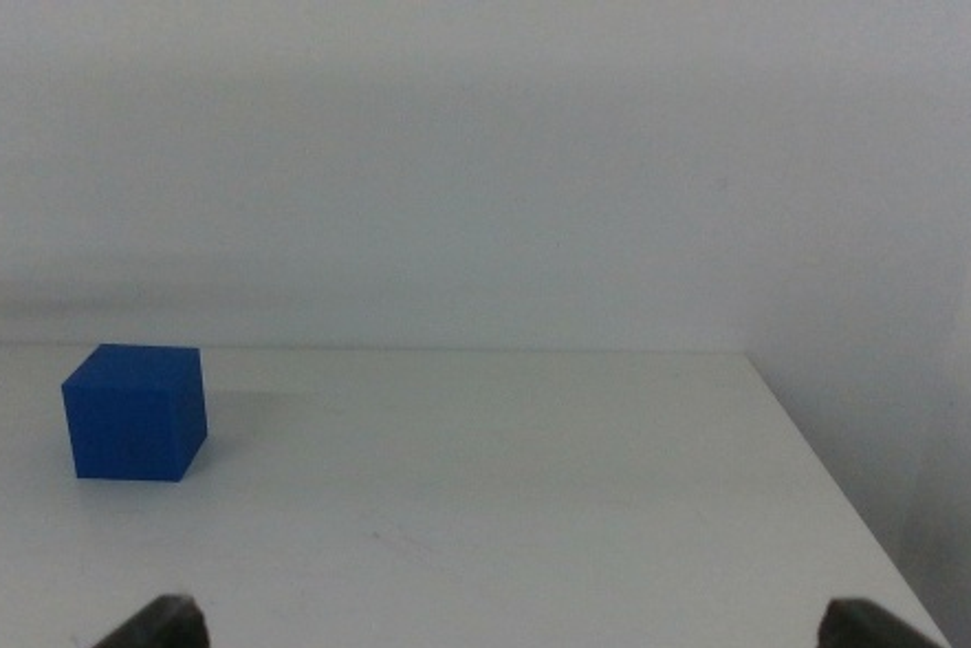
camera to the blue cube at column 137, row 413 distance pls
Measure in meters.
Approximately 0.480 m.
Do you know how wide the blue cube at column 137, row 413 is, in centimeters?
7.0 cm or so.
